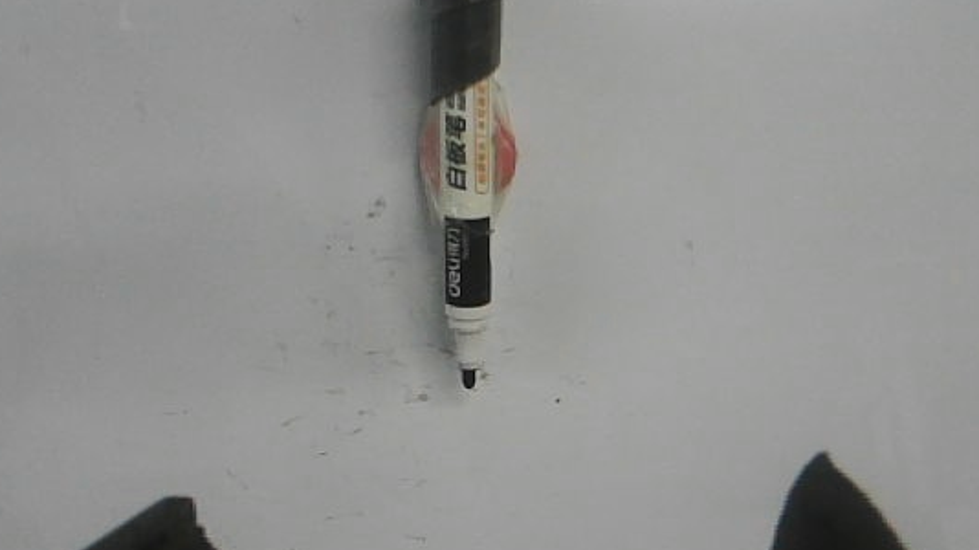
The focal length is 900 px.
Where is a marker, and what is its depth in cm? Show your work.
Position in the image: (466, 143)
Endpoints: (422, 175), (512, 175)
Apparent size = 512 - 422 = 90 px
Actual size ≈ 2.7 cm
Distance from the camera = focal length × actual size / apparent size = 900 × 2.7 / 90 = 27.0 cm
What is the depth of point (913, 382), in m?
0.31
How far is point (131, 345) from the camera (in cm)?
30.6
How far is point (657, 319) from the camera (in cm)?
30.3
